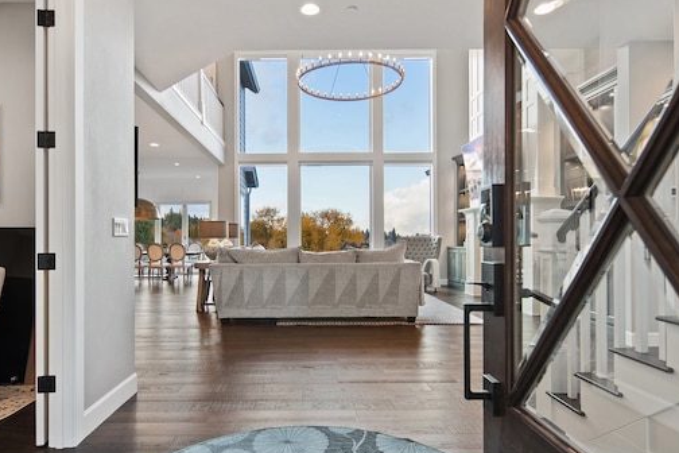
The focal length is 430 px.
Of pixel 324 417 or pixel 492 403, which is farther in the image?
pixel 324 417

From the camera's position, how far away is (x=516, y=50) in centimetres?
90

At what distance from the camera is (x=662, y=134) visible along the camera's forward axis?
0.56 metres

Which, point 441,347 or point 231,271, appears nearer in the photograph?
point 441,347

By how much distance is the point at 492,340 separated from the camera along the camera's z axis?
0.97 m

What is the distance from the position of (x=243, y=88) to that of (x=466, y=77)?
523cm

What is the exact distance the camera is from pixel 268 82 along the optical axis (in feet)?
33.7

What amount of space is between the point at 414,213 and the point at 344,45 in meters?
6.29

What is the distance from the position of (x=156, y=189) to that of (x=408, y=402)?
12.1 m

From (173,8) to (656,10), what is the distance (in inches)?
141

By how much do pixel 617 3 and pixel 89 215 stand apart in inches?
89.4

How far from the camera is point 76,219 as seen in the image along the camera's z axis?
2010 millimetres

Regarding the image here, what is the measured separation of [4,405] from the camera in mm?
2462

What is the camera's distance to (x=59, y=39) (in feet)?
6.59

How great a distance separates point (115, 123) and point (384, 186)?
804cm

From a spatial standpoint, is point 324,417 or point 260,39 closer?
point 324,417

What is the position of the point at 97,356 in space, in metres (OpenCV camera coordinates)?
(-1.31, 0.71, 2.21)

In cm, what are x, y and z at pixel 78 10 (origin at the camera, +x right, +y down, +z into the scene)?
(-130, -108, 207)

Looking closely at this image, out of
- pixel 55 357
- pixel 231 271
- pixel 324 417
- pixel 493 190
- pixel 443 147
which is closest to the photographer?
pixel 493 190

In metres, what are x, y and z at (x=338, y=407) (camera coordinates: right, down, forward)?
(-0.01, 1.06, 2.47)

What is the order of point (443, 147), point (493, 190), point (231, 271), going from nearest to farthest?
1. point (493, 190)
2. point (231, 271)
3. point (443, 147)

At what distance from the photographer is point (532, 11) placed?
0.86m

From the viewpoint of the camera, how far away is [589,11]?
0.74m
